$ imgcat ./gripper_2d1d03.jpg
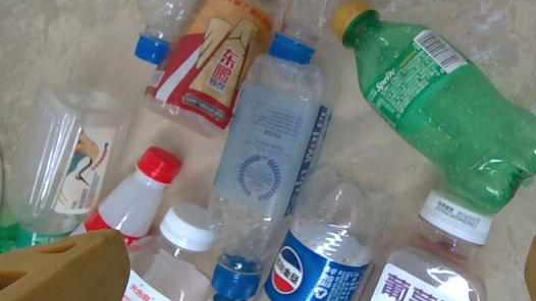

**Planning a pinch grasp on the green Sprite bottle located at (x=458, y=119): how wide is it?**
5.9 cm

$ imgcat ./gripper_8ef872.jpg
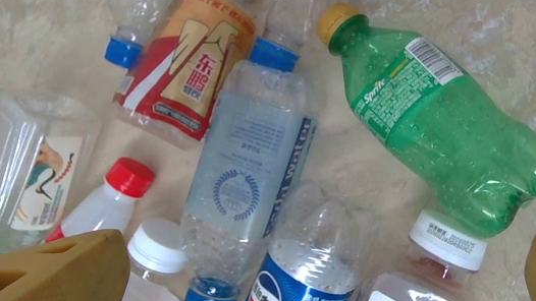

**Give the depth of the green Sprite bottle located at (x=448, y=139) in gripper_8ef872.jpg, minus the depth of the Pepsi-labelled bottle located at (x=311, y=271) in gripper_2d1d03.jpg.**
-3.4 cm

